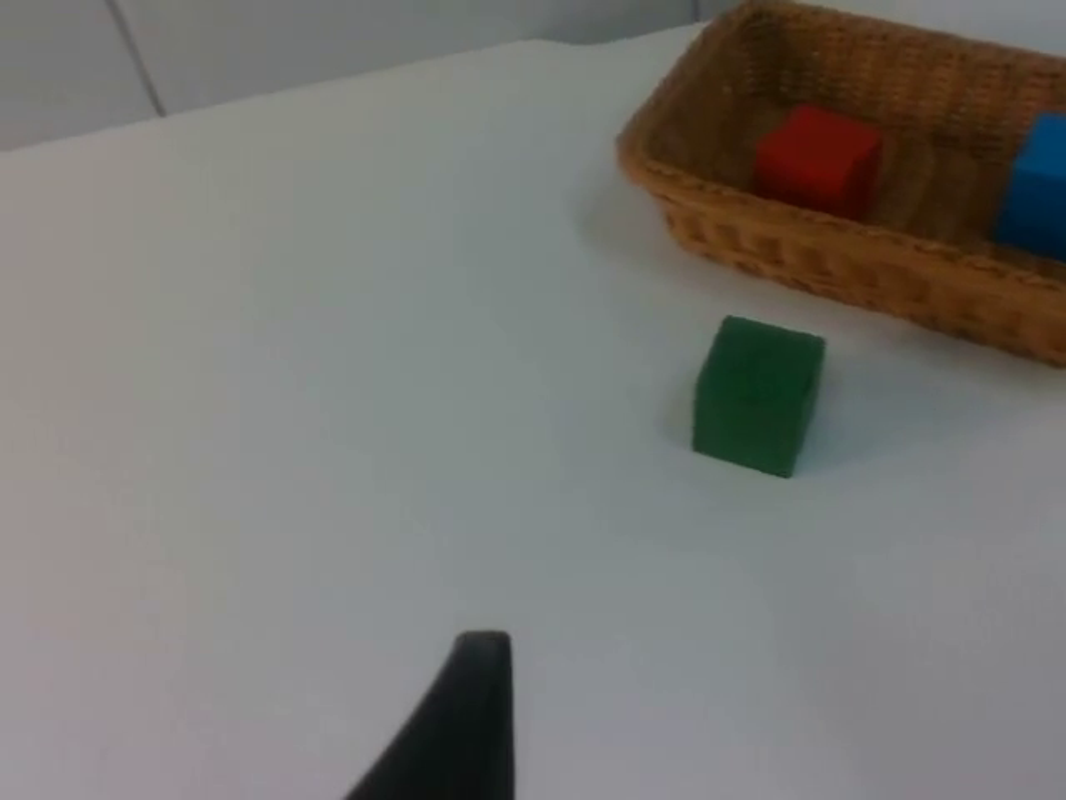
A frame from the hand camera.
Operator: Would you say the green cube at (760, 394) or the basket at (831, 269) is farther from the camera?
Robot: basket
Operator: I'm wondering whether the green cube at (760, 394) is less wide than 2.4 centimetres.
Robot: No.
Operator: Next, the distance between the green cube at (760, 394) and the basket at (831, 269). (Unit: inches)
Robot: 4.4
